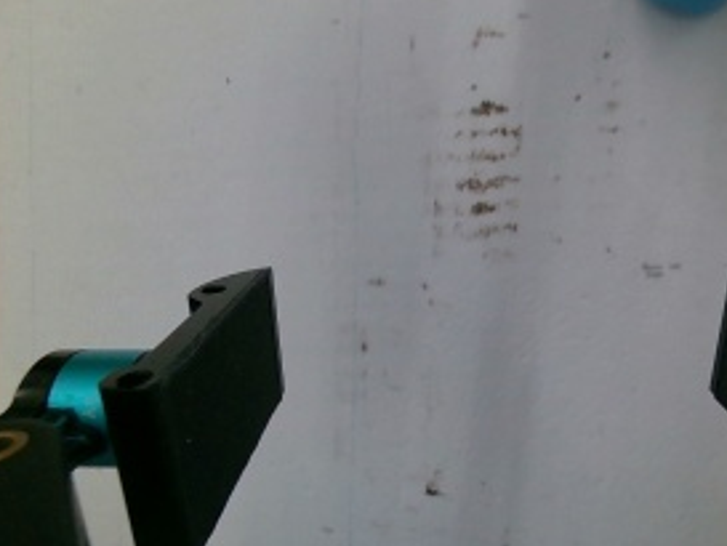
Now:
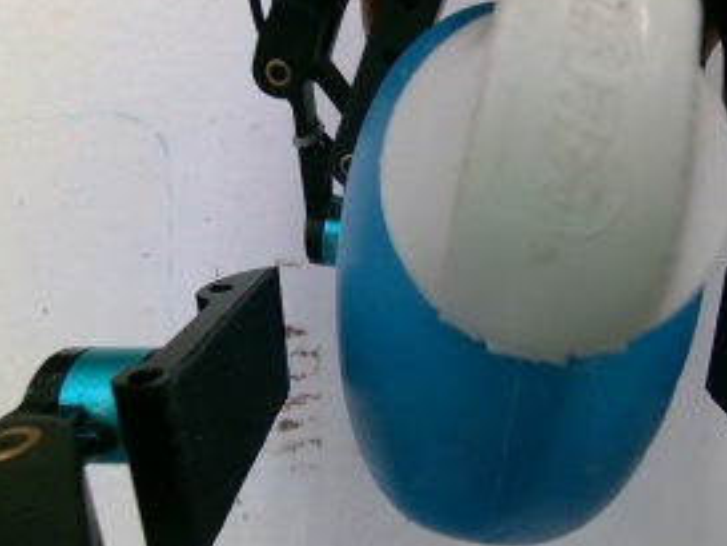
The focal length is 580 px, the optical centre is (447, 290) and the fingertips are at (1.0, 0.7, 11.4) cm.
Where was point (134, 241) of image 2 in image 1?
[324, 6]
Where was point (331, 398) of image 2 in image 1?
[532, 180]
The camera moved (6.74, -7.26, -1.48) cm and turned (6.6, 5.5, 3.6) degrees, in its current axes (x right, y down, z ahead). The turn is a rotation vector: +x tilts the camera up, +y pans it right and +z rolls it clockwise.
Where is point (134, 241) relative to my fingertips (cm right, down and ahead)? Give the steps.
Match in image 1: (324, 6)
Lens distortion: small
Corrected for the turn = (324, 6) rotated by (-6.6, -5.5, -3.6) degrees = (256, 88)
Parallax in y = 88 − 241 = -153 px
Pixels from centre = 88 − 290 = -202 px
Depth = (focal length × move down − pixels from centre × move ahead) ÷ parallax = (580 × (-7.26) − (-202) × (-1.48)) ÷ (-153) = (-4210.8 − 298.96) ÷ (-153) = -4509.76 ÷ (-153) = 29.5 cm
Right of the camera ≈ -16.1 cm
Down from the camera ≈ -2.5 cm
Offset = (right, down, depth) − fingertips = (-16.1, -2.5, 29.5) − (1.0, 0.7, 11.4) = (-17.1, -3.2, 18.1) cm
If I closed now, would that point be between the fingertips? no
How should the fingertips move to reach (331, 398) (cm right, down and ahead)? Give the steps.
Match in image 1: (532, 180)
Lens distortion: small
Corrected for the turn = (532, 180) rotated by (-6.6, -5.5, -3.6) degrees = (470, 245)
Parallax in y = 245 − 398 = -153 px
Pixels from centre = 245 − 290 = -45 px
Depth = (focal length × move down − pixels from centre × move ahead) ÷ parallax = (580 × (-7.26) − (-45) × (-1.48)) ÷ (-153) = (-4210.8 − 66.6) ÷ (-153) = -4277.4 ÷ (-153) = 28.0 cm
Right of the camera = (x − centre x) × depth ÷ focal length = (331 − 447) × 28.0 ÷ 580 = -5.6 cm
Down from the camera = (y − centre y) × depth ÷ focal length = (398 − 290) × 28.0 ÷ 580 = 5.2 cm
Offset = (right, down, depth) − fingertips = (-5.6, 5.2, 28.0) − (1.0, 0.7, 11.4) = (-6.6, 4.5, 16.6) cm
If I closed now, would that point be between the fingertips? no
